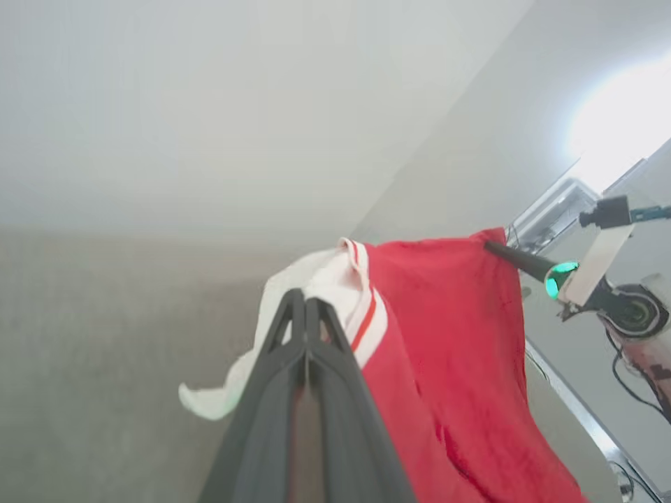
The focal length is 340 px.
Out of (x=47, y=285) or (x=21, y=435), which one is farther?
(x=47, y=285)

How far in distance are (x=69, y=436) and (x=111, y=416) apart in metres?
0.023

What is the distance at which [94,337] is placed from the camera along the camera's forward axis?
9.13 inches

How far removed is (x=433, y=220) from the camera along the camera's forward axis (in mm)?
801

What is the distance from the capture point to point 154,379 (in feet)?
0.762

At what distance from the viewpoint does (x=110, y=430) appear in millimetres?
195

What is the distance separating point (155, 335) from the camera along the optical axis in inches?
10.24

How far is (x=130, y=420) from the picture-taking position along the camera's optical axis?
0.205 metres

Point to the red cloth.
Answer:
(452, 335)

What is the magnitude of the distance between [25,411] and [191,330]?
0.121 m

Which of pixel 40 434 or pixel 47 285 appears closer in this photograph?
pixel 40 434

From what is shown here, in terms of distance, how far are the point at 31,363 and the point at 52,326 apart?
0.100 feet

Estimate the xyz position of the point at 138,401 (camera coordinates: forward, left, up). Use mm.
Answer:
(216, 128, -98)

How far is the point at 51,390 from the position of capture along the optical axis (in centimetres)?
19.2

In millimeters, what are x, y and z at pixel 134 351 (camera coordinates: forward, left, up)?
(241, 146, -73)

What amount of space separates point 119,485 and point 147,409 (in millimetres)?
45

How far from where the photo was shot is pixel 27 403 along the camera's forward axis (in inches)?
7.10
